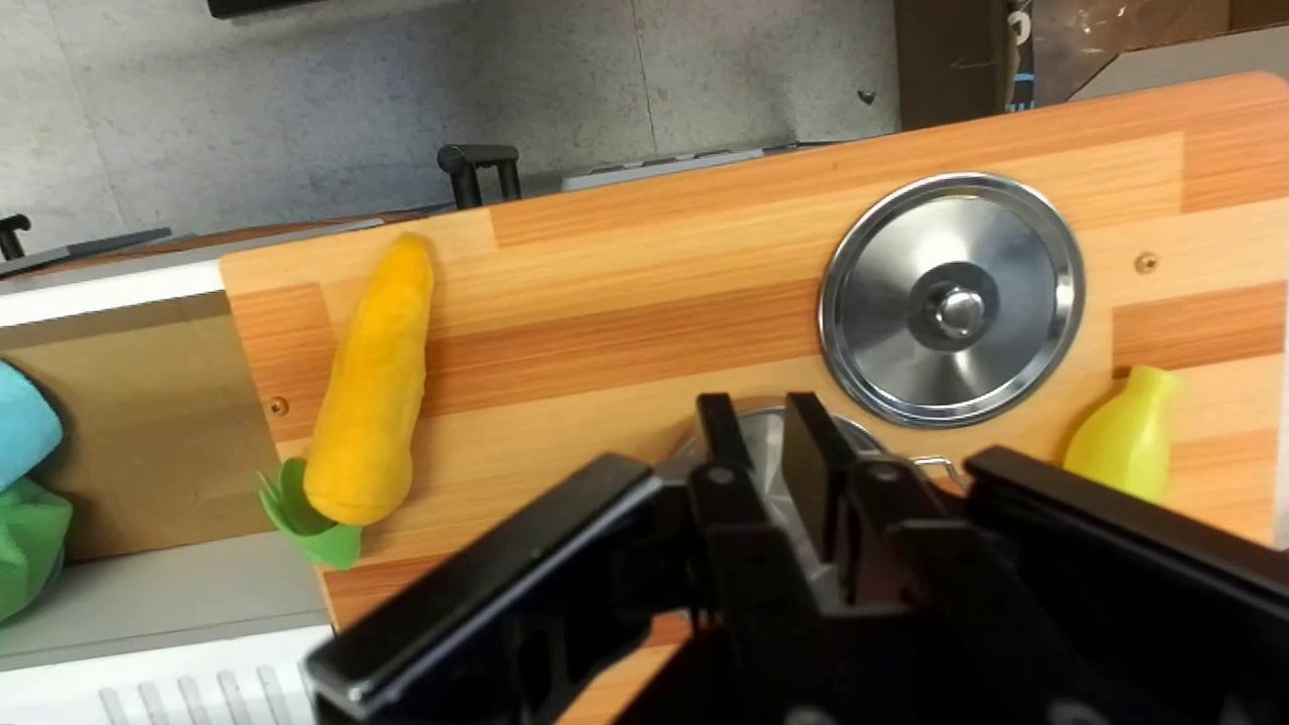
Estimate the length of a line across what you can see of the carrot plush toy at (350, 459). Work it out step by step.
Physical size ≈ 10.4 cm
Edge pixels: (304, 549), (429, 307)
Apparent size = √((429 − 304)² + (549 − 307)²) = 272 px
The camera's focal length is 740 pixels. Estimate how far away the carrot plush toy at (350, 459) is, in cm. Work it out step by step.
Depth = focal length × physical size / apparent size = 740 × 10.4 / 272 = 28.3 cm
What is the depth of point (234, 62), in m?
0.793
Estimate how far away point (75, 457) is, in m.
0.396
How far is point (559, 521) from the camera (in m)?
0.110
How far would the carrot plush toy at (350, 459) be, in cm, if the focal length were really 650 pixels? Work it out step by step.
Depth = focal length × physical size / apparent size = 650 × 10.4 / 272 = 24.9 cm
